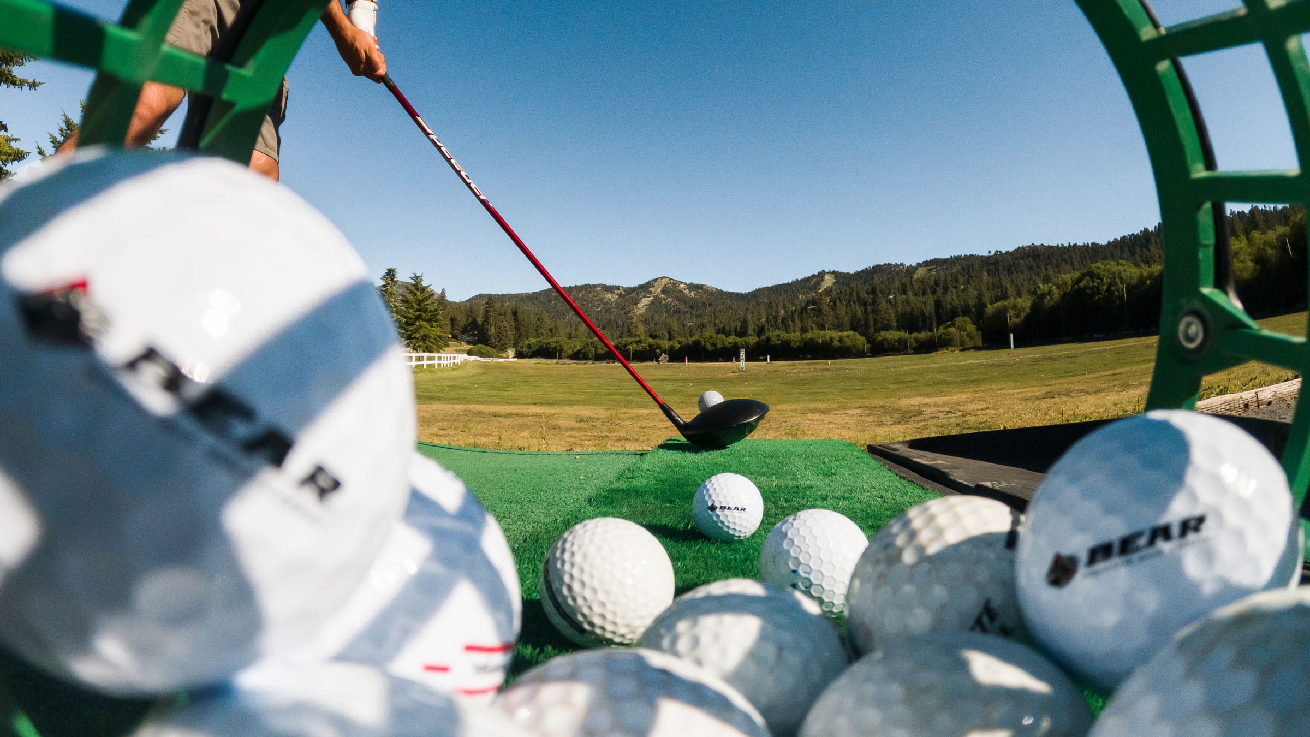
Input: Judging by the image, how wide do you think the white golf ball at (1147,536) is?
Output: Approx. 4.2 centimetres.
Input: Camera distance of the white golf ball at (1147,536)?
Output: Approx. 10.6 centimetres.
